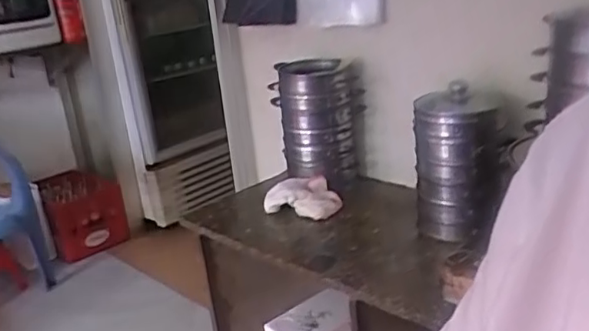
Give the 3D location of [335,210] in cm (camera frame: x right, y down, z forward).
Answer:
(9.4, 10.3, 136.4)

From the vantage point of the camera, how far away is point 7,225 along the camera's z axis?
83.92 inches

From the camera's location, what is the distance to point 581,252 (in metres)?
0.238

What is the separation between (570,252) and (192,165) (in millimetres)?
2280

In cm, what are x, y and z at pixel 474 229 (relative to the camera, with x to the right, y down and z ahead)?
(34.7, 12.4, 115.6)

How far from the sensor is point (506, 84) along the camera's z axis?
1140mm

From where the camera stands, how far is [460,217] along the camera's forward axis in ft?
3.803

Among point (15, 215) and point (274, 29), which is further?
point (15, 215)

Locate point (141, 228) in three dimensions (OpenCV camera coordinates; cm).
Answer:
(-62.0, 25.3, 241.7)

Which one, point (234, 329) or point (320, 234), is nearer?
point (320, 234)

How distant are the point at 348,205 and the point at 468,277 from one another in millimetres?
509

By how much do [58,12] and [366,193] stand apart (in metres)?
1.812

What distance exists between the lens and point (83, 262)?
2.305 m

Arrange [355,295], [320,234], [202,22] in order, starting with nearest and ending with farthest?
[355,295], [320,234], [202,22]

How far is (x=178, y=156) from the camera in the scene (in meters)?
2.446

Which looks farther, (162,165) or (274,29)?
(162,165)

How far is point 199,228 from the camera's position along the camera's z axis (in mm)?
1360

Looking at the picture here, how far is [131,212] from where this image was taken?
7.913 feet

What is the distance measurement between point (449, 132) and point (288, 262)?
406mm

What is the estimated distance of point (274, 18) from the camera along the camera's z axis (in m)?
1.648

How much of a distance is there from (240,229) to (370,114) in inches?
16.65

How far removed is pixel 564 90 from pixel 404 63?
521 millimetres

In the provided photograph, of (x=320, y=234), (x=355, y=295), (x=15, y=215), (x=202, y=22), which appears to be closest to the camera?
(x=355, y=295)
